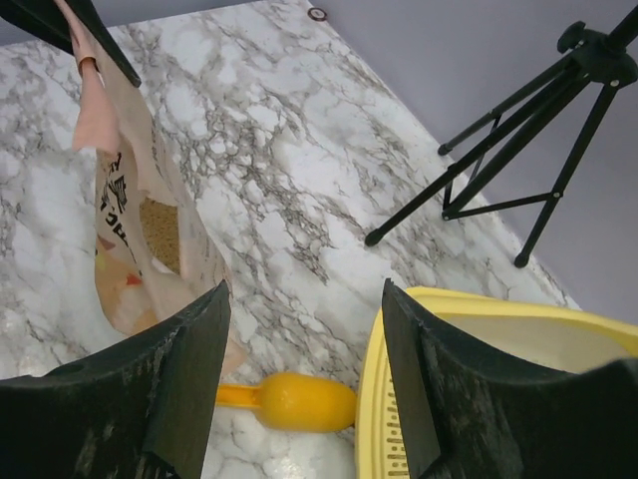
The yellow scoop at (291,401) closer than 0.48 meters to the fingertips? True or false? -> True
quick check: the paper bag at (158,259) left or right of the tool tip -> Left
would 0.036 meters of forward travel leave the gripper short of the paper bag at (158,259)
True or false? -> True
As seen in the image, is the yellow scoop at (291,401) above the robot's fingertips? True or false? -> False
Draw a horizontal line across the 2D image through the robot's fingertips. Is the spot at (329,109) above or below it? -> Above
